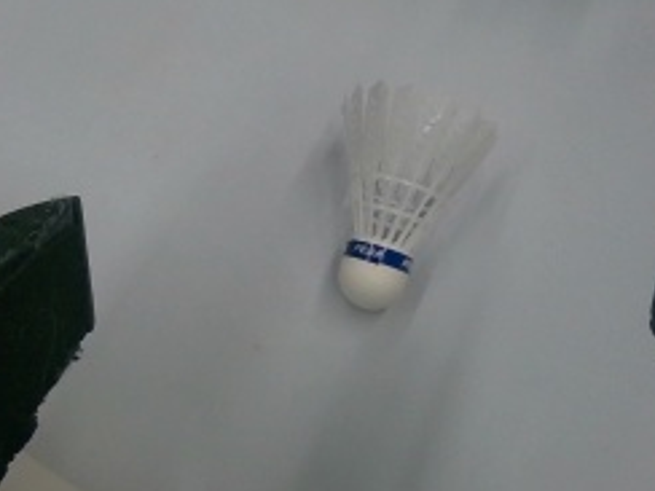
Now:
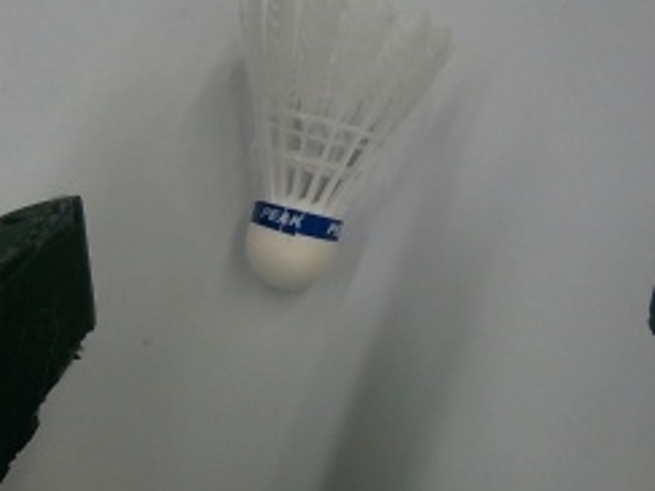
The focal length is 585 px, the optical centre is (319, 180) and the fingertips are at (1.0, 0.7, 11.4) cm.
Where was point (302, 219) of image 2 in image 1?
[384, 252]
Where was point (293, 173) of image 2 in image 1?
[378, 219]
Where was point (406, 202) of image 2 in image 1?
[461, 252]
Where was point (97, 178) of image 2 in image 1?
[220, 223]
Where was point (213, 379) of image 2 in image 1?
[306, 379]
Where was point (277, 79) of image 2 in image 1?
[370, 151]
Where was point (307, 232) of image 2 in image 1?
[387, 262]
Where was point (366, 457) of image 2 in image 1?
[419, 455]
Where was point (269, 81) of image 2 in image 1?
[364, 153]
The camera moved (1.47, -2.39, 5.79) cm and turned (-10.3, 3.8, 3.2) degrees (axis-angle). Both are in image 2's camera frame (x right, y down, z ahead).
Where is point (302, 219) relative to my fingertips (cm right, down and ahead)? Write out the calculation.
Match in image 1: (384, 252)
Lens distortion: small
Corrected for the turn = (384, 252) rotated by (10.3, -3.8, -3.2) degrees = (346, 144)
Shift in y = 144 - 219 = -75 px
Pixels from centre = 144 - 180 = -36 px
Depth = (focal length × move down - pixels from centre × move ahead) / shift = (585 × (-2.39) - (-36) × 5.79) / (-75) = (-1398.15 - (-208.44)) / (-75) = -1189.71 / (-75) = 15.9 cm
Right of the camera = (x - centre x) × depth / focal length = (302 - 319) × 15.9 / 585 = -0.5 cm
Down from the camera = (y - centre y) × depth / focal length = (219 - 180) × 15.9 / 585 = 1.1 cm
Offset = (right, down, depth) - fingertips = (-0.5, 1.1, 15.9) - (1.0, 0.7, 11.4) = (-1.5, 0.4, 4.5) cm
Is that point where the fingertips would close? no
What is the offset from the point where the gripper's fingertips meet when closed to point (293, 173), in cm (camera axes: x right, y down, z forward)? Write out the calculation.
Match in image 1: (378, 219)
Lens distortion: small
Corrected for the turn = (378, 219) rotated by (10.3, -3.8, -3.2) degrees = (338, 111)
Shift in y = 111 - 173 = -62 px
Pixels from centre = 111 - 180 = -69 px
Depth = (focal length × move down - pixels from centre × move ahead) / shift = (585 × (-2.39) - (-69) × 5.79) / (-62) = (-1398.15 - (-399.51)) / (-62) = -998.64 / (-62) = 16.1 cm
Right of the camera = (x - centre x) × depth / focal length = (293 - 319) × 16.1 / 585 = -0.7 cm
Down from the camera = (y - centre y) × depth / focal length = (173 - 180) × 16.1 / 585 = -0.2 cm
Offset = (right, down, depth) - fingertips = (-0.7, -0.2, 16.1) - (1.0, 0.7, 11.4) = (-1.7, -0.9, 4.7) cm
Is that point where the fingertips would close? no
